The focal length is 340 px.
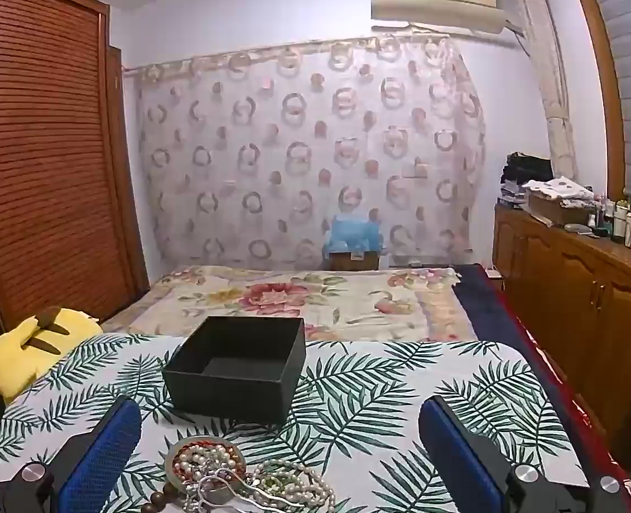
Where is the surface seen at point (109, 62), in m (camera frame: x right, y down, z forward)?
(-0.879, -0.919, 1.165)

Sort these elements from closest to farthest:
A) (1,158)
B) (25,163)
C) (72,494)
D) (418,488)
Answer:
(72,494), (418,488), (1,158), (25,163)

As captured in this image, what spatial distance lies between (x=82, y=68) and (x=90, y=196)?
0.563m

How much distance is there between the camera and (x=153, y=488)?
22.4cm

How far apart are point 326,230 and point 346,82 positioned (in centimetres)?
100.2

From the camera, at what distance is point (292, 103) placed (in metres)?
2.067

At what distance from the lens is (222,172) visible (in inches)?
86.66

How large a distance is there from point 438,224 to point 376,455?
208.1 cm

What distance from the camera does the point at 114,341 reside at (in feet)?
1.568

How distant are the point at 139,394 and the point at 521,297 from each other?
2.007 m

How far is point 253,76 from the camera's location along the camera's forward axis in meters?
2.024

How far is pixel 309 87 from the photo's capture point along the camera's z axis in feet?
6.670

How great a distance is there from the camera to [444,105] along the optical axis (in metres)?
1.967

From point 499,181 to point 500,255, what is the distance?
0.503m

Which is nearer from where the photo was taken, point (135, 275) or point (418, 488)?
point (418, 488)

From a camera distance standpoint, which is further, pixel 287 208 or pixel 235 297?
pixel 287 208

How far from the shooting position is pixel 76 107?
3.304 feet

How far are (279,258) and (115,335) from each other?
6.047 feet

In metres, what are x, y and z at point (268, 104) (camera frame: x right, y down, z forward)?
(-0.279, -1.000, 2.074)

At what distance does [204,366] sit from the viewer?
39.7 cm

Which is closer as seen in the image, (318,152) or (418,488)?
(418,488)

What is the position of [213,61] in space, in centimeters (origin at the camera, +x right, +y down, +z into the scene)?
(-64.0, -135.6, 200.1)

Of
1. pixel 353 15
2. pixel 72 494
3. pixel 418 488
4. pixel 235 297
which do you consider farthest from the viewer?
pixel 353 15
